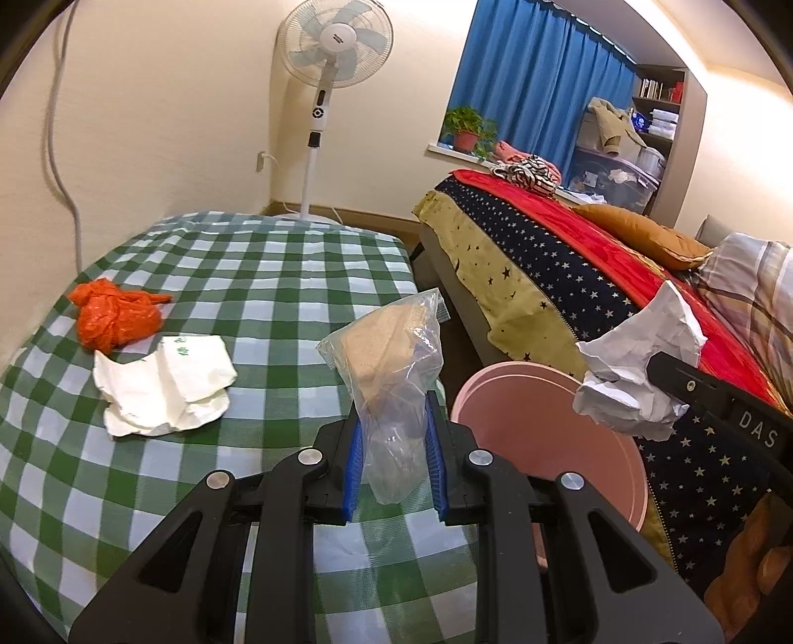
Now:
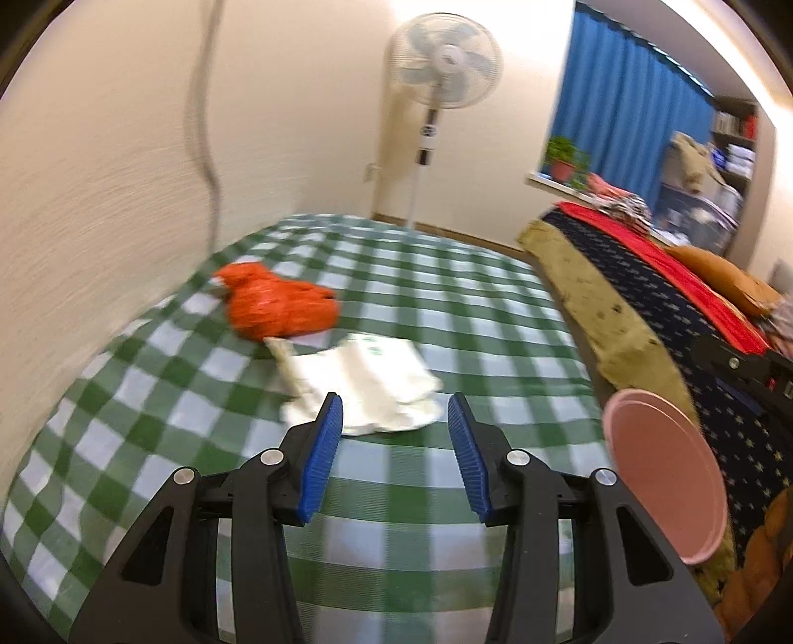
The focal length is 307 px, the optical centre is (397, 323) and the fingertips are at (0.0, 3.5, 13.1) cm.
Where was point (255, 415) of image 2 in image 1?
[90, 422]
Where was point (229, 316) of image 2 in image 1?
[78, 334]
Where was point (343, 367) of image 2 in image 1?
[157, 370]
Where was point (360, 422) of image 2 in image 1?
[156, 423]
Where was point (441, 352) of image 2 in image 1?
[255, 344]
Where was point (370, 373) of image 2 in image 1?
[171, 375]
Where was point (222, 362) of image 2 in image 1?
[72, 377]
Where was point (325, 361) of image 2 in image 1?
[146, 366]
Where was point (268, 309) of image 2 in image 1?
[98, 324]
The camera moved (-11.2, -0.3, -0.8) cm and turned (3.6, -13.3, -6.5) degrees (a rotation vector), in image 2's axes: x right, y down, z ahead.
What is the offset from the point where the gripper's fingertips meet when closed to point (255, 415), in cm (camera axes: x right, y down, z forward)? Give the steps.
Match in image 1: (90, 422)
Lens distortion: too large to triangulate
Estimated depth ≈ 19.1 cm
Right of the camera ≈ -9.9 cm
Down from the camera ≈ 6.4 cm
Offset = (right, down, depth) − fingertips = (-9.9, 6.4, 19.1) − (0.0, 3.5, 13.1) = (-9.9, 2.9, 6.0) cm
Between the fingers? no
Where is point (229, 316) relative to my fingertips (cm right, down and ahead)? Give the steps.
Match in image 1: (78, 334)
Lens distortion: too large to triangulate
Estimated depth ≈ 24.7 cm
Right of the camera ≈ -15.1 cm
Down from the camera ≈ -0.7 cm
Offset = (right, down, depth) − fingertips = (-15.1, -0.7, 24.7) − (0.0, 3.5, 13.1) = (-15.1, -4.2, 11.6) cm
Between the fingers? no
